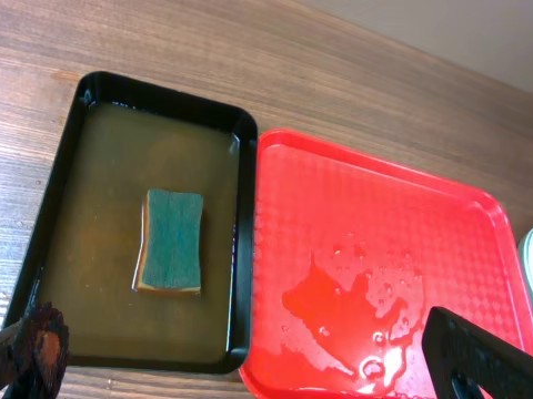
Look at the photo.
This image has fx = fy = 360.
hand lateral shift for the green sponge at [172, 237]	left: 66 mm
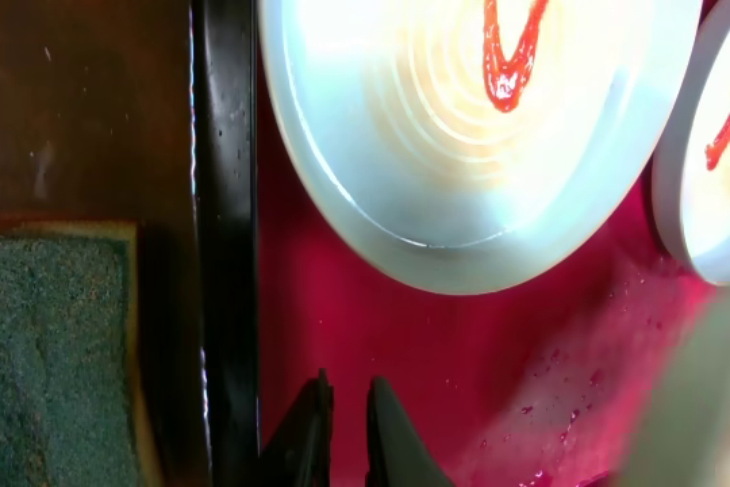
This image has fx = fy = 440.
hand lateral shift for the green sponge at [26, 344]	left: 72 mm
